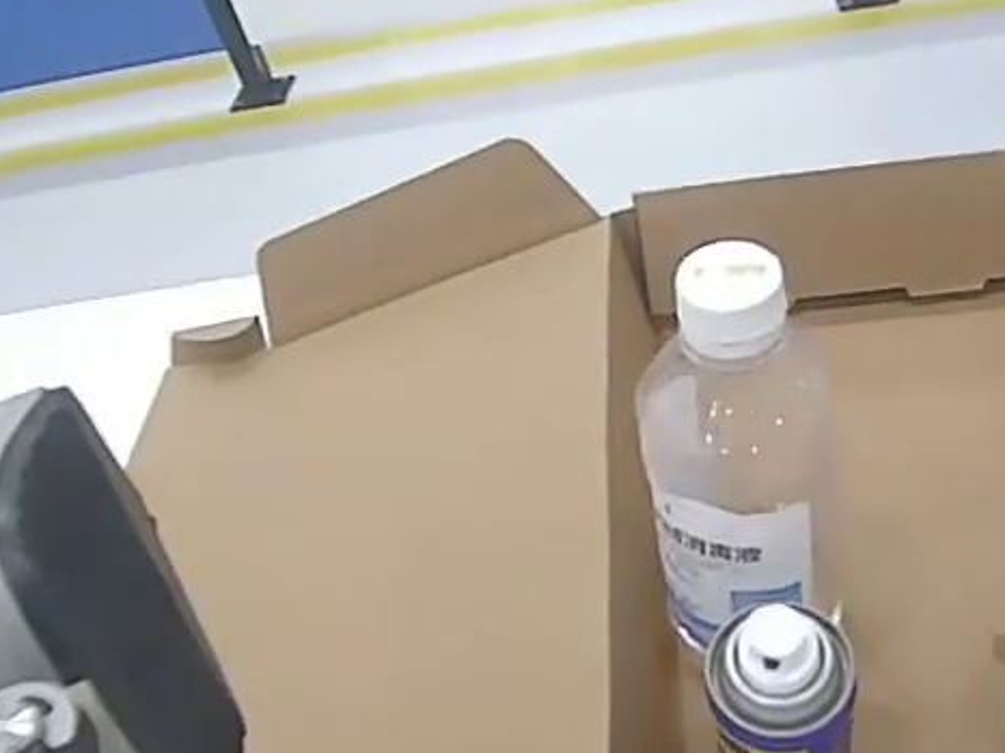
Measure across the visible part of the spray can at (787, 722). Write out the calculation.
Real size ≈ 3.9 cm
Opposite edges: (717, 722), (852, 722)
Size in the image = 852 − 717 = 135 px
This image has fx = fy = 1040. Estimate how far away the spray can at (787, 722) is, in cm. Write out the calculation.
Distance from the camera = focal length × real size / size in the image = 1040 × 3.9 / 135 = 30.0 cm
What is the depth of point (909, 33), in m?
2.22
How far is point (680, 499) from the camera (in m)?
0.32
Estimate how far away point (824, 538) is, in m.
0.33
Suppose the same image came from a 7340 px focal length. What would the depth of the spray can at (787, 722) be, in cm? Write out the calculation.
Distance from the camera = focal length × real size / size in the image = 7340 × 3.9 / 135 = 212.0 cm
